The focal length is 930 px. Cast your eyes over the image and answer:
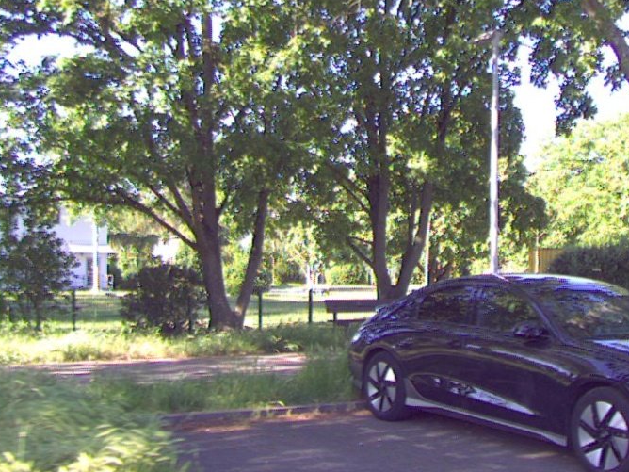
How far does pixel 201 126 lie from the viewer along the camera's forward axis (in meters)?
15.1

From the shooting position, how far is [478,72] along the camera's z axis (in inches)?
646

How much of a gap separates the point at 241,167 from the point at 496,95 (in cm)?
460

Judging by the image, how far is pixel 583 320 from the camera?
7602 millimetres

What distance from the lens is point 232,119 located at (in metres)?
18.6

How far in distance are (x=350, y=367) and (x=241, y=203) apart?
8.78 m

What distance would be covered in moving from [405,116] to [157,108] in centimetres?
532

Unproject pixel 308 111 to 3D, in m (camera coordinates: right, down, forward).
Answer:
(-0.12, -2.20, 17.21)

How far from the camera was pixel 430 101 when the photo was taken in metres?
19.0

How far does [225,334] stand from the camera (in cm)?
1531

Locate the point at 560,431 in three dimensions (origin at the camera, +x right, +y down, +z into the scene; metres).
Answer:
(1.97, 1.51, 7.39)

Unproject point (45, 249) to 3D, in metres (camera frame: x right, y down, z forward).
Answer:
(-4.78, 0.24, 16.48)

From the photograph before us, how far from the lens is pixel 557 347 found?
7482mm

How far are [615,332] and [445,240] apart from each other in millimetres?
31175

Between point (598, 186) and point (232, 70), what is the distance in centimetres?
6536

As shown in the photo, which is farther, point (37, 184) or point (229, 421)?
point (37, 184)

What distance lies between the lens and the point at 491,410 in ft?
27.1

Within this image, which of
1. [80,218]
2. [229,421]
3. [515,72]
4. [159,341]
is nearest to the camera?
[229,421]

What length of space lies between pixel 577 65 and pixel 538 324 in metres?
9.95

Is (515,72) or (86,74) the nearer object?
(86,74)

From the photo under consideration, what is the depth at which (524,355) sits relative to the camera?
779 centimetres

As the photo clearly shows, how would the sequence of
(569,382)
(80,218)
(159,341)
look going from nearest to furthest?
(569,382) → (159,341) → (80,218)

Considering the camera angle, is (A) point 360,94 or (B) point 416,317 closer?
(B) point 416,317
